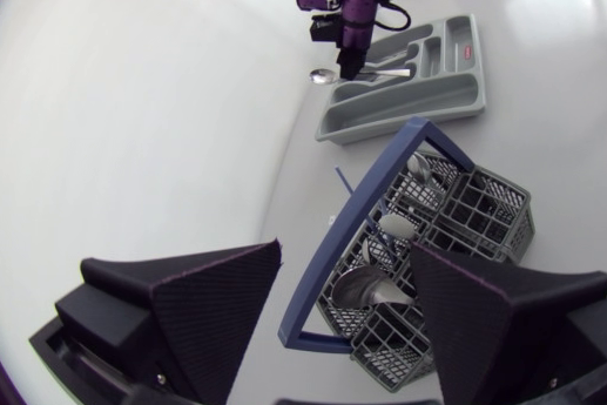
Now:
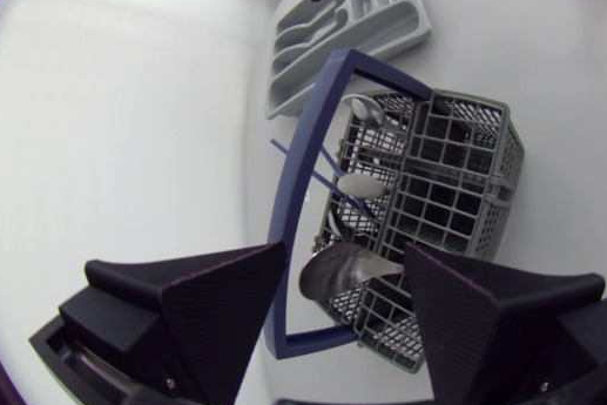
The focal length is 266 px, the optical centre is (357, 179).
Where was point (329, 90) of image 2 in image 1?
[404, 150]
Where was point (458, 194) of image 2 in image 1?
[473, 253]
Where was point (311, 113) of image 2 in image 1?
[383, 165]
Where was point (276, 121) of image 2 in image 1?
[324, 145]
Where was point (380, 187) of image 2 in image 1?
[412, 231]
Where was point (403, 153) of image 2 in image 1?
[437, 209]
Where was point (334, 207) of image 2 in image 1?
[366, 237]
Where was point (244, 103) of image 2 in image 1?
[294, 117]
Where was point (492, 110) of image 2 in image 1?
[517, 195]
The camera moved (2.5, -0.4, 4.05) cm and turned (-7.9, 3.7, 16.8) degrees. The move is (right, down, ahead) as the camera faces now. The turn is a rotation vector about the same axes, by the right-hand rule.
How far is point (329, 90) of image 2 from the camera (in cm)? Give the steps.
Same point in image 1: (404, 150)
Lens distortion: small
Corrected for the turn = (404, 150) rotated by (7.9, -3.7, -16.8) degrees = (372, 103)
Shift in x = 372 - 329 = 43 px
Pixels from centre = 372 - 357 = 15 px
Depth = (focal length * move right - pixels from centre * move ahead) / shift = (266 * 2.5 - 15 * 4.05) / 43 = (665 - 60.75) / 43 = 604.25 / 43 = 14.1 cm
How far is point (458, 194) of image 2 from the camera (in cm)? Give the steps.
Same point in image 1: (473, 253)
Lens distortion: too large to triangulate
Depth by eye ~ 17.6 cm
